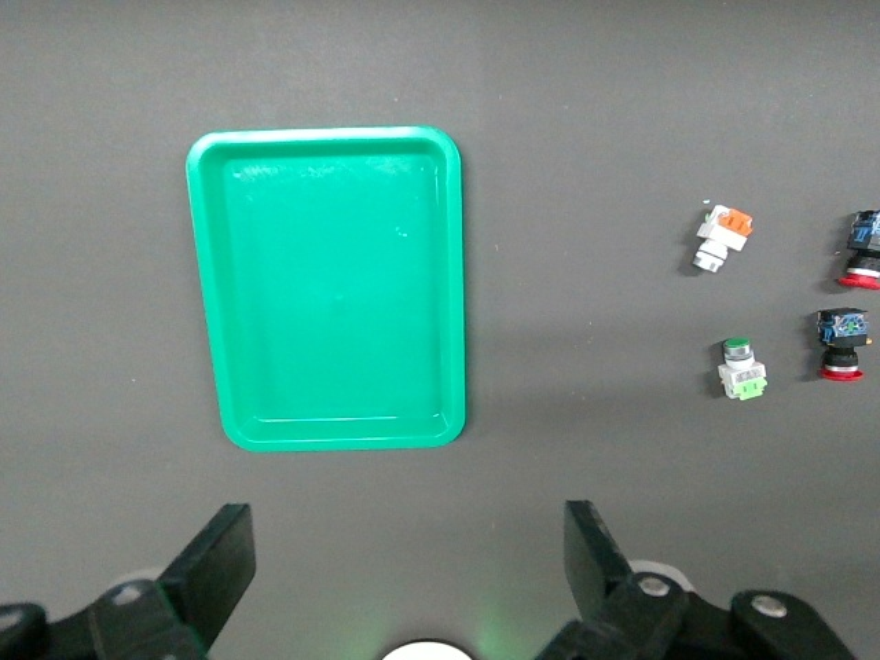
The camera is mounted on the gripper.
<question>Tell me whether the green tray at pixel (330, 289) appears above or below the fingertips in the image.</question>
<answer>In the image, the green tray at pixel (330, 289) is above the fingertips.</answer>
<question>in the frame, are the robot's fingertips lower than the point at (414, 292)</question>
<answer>Yes.</answer>
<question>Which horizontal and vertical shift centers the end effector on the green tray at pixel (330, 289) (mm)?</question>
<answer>Move 111 millimetres to the left and 76 millimetres up.</answer>
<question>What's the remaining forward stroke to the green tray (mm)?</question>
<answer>The green tray is 410 millimetres ahead.</answer>
